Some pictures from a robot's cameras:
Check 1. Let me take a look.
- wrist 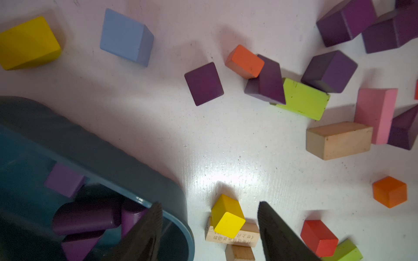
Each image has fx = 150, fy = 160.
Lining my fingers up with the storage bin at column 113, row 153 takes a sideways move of 97 mm to the left.
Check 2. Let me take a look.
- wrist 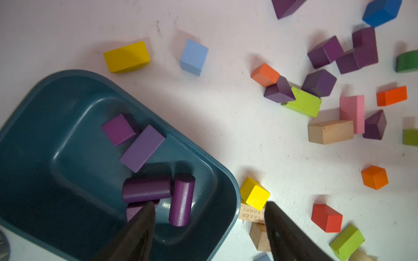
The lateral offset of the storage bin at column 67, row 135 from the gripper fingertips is 187 mm to the left.
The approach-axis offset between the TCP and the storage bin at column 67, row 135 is 105 mm.
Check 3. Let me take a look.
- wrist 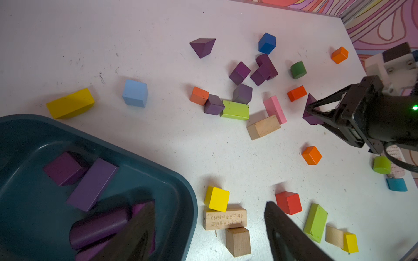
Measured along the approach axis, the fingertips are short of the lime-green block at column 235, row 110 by 218 mm.
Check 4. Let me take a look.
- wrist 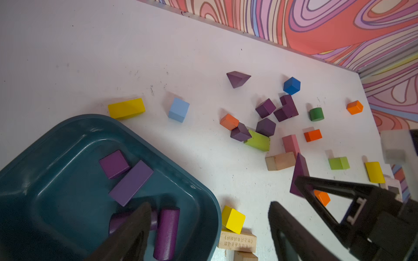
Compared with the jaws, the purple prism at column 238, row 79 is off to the right.
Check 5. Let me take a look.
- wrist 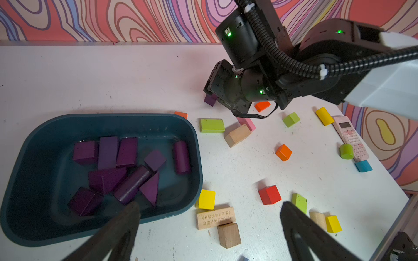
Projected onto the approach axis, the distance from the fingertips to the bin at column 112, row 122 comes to 173 mm.
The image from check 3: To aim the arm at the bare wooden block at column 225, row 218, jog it 25 mm to the right and 144 mm down.
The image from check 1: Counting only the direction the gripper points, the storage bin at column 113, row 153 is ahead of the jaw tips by 58 mm.
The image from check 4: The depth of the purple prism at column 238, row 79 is 336 mm.
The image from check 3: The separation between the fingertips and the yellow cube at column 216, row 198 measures 144 mm.
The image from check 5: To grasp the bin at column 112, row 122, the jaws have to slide left.
